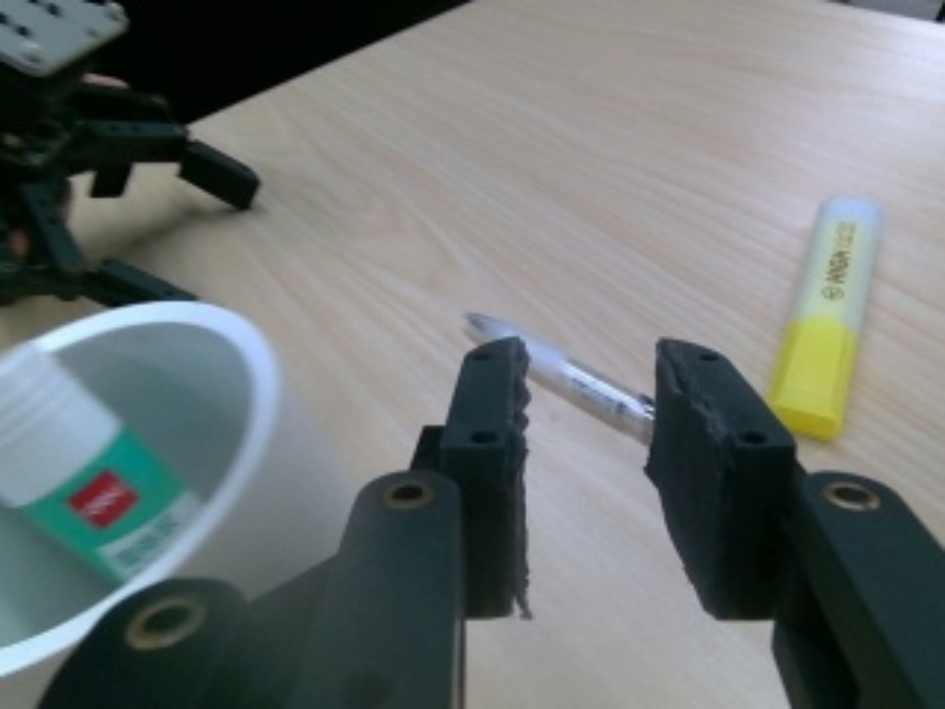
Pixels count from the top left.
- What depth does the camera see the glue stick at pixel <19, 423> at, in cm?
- 13.0 centimetres.
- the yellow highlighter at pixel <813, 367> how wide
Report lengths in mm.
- 24 millimetres.
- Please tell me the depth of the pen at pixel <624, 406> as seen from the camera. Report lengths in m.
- 0.221 metres.
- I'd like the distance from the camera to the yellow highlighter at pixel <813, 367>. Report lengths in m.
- 0.213 metres.
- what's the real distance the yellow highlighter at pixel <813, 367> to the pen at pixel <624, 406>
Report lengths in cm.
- 6.4 centimetres.
